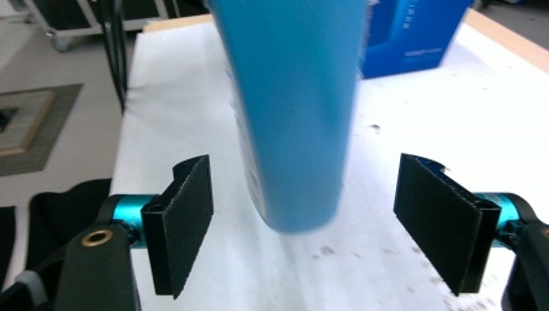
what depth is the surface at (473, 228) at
Looks like 67 millimetres.

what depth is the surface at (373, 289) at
Looks like 183 millimetres.

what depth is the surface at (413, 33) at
Looks like 302 millimetres.

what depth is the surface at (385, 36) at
Looks like 298 millimetres.

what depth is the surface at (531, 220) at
Looks like 67 millimetres.

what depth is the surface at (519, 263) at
Looks like 60 millimetres.

